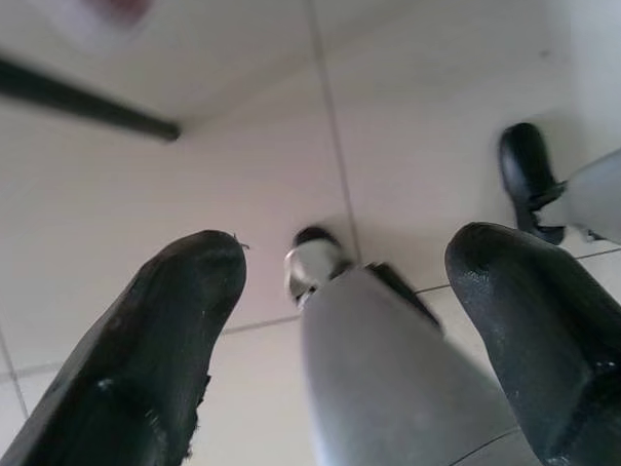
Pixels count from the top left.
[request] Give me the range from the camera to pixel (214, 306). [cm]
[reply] 8.8 centimetres from the camera.
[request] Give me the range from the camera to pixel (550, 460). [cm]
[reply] 6.9 centimetres from the camera.
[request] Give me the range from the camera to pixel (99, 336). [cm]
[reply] 6.4 centimetres from the camera.
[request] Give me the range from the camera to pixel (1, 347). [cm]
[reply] 69.2 centimetres from the camera.
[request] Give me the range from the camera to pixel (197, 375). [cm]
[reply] 7.7 centimetres from the camera.
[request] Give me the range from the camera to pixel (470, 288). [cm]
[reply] 9.0 centimetres from the camera.
